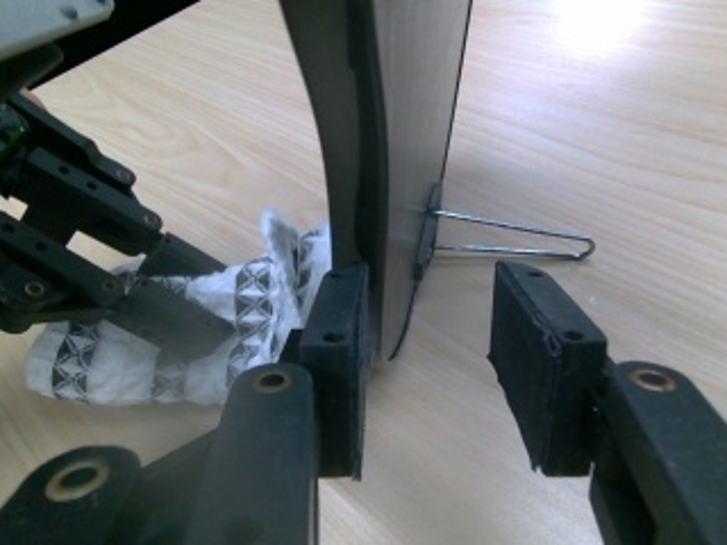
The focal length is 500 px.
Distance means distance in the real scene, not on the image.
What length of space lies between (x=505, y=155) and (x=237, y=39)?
293 mm

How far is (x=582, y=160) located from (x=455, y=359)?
136 millimetres

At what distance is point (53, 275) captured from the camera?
16.1 centimetres

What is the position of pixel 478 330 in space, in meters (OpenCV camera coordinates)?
(0.048, 0.024, 0.204)

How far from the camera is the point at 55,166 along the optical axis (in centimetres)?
18.0

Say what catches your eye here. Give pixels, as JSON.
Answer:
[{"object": "thin wire stand", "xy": [510, 237]}]

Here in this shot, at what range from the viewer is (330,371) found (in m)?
0.074

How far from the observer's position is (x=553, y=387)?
74mm

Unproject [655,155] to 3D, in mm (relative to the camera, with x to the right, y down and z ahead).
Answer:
(151, -60, 247)

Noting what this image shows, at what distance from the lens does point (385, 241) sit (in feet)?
0.373

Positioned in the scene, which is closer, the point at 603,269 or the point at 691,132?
the point at 603,269

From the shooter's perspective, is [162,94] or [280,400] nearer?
[280,400]

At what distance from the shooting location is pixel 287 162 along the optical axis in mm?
306

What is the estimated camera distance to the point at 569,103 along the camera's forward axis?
0.289 meters

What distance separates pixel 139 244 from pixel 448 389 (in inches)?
5.29

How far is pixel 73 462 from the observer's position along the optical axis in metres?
0.059

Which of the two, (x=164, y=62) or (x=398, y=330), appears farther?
(x=164, y=62)

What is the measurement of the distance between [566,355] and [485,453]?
0.112 meters
